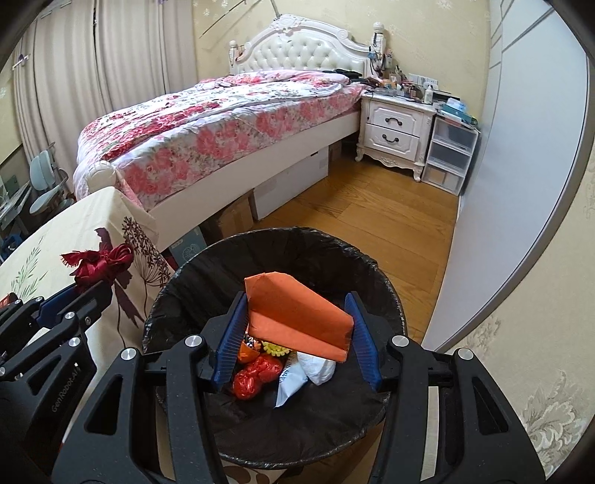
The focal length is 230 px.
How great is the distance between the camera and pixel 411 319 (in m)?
0.764

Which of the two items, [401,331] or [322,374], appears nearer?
[401,331]

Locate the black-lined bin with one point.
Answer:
[268,439]

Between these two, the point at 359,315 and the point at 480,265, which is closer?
the point at 359,315

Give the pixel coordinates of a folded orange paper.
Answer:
(297, 317)

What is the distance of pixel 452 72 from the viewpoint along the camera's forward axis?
110.5 centimetres

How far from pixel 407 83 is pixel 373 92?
0.344 m

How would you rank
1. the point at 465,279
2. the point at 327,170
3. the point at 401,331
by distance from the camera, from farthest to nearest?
1. the point at 327,170
2. the point at 465,279
3. the point at 401,331

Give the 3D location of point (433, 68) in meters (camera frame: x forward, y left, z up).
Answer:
(1.189, -1.061, 1.354)

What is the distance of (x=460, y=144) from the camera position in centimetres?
117.1

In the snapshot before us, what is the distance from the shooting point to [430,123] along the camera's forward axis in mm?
1186

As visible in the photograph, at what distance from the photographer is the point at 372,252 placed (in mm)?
1021

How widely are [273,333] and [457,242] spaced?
43.39 inches

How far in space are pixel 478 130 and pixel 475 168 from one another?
0.300 m

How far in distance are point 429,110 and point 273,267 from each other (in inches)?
57.91

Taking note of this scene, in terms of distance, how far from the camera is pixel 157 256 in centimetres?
39.2

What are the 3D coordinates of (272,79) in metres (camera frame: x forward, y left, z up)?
(1.366, 0.186, 1.169)

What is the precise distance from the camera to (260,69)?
1996 millimetres

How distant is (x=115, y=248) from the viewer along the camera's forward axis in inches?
4.89
